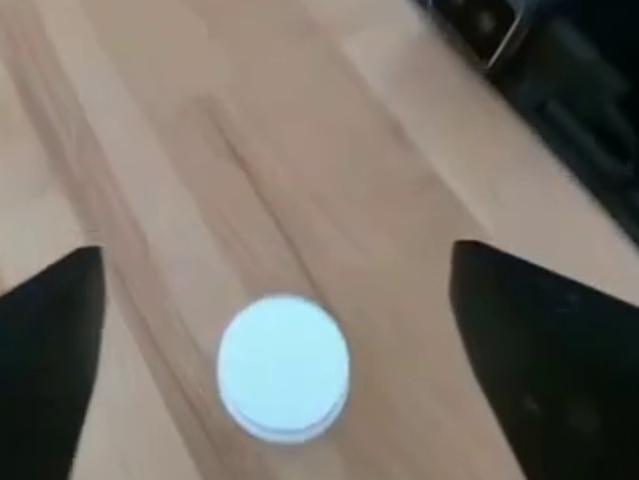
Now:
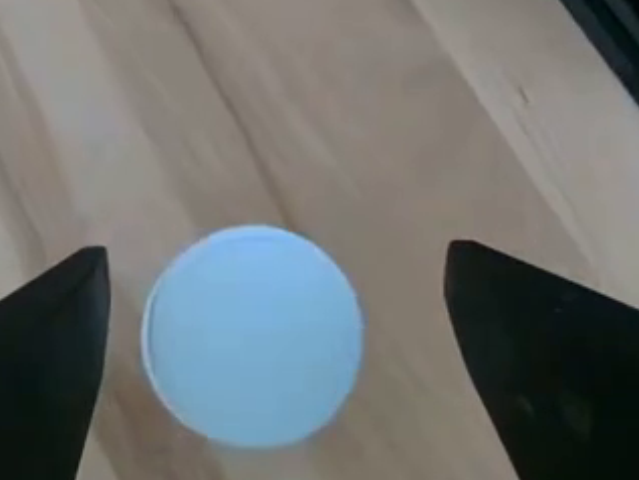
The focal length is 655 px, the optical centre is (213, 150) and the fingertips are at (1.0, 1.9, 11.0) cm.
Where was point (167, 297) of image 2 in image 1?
[229, 345]
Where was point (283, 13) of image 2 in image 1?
[310, 148]
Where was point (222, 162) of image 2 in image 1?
[274, 262]
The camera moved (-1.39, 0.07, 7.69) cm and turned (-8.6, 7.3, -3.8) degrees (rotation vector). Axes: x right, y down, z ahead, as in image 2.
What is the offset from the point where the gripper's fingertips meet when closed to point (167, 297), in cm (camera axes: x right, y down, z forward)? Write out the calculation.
Same point in image 1: (229, 345)
Lens distortion: small
With the camera's turn undone = (229, 345) rotated by (8.6, -7.3, 3.8) degrees = (137, 240)
Disparity in y = 240 - 297 = -57 px
Pixels from centre = 240 - 150 = 90 px
Depth = (focal length * move down - pixels from centre * move ahead) / disparity = (655 * 0.07 - 90 * 7.69) / (-57) = (45.85 - 692.1) / (-57) = -646.25 / (-57) = 11.3 cm
Right of the camera = (x - centre x) * depth / focal length = (167 - 213) * 11.3 / 655 = -0.8 cm
Down from the camera = (y - centre y) * depth / focal length = (297 - 150) * 11.3 / 655 = 2.5 cm
From the fingertips = (right, down, depth) - fingertips = (-0.8, 2.5, 11.3) - (1.0, 1.9, 11.0) = (-1.8, 0.6, 0.3) cm
Would the fingertips close on that exact spot? yes
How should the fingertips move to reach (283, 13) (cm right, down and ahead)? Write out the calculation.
Same point in image 1: (310, 148)
Lens distortion: small
With the camera's turn undone = (310, 148) rotated by (8.6, -7.3, 3.8) degrees = (230, 53)
Disparity in x = 230 - 283 = -53 px
Pixels from centre = 230 - 213 = 17 px
Depth = (focal length * move right - pixels from centre * move ahead) / disparity = (655 * (-1.39) - 17 * 7.69) / (-53) = (-910.45 - 130.73) / (-53) = -1041.18 / (-53) = 19.6 cm
Right of the camera = (x - centre x) * depth / focal length = (283 - 213) * 19.6 / 655 = 2.1 cm
Down from the camera = (y - centre y) * depth / focal length = (13 - 150) * 19.6 / 655 = -4.1 cm
From the fingertips = (right, down, depth) - fingertips = (2.1, -4.1, 19.6) - (1.0, 1.9, 11.0) = (1.1, -6.0, 8.6) cm
Would the fingertips close on that exact spot? no
